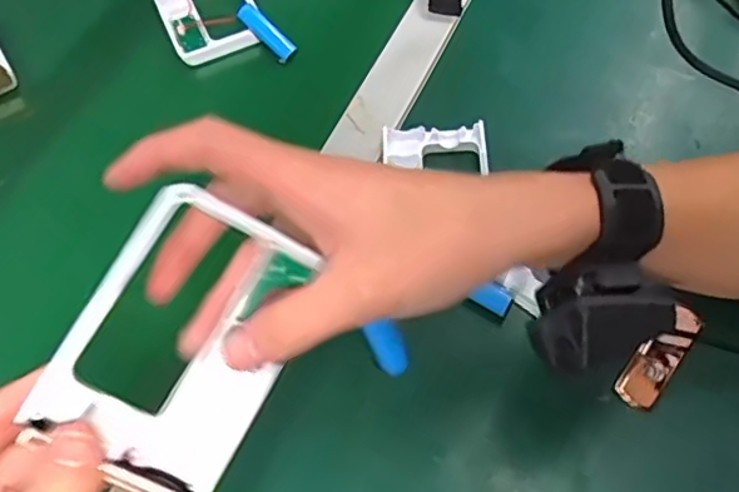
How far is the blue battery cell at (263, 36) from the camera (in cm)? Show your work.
Opposite edges: (241, 6), (290, 57)
Real span ≈ 5.3 cm
Span in the image = √((290 - 241)² + (57 - 6)²) = 71 px
Focal length ≈ 700 px
Depth = focal length × real span / span in the image = 700 × 5.3 / 71 = 52.3 cm
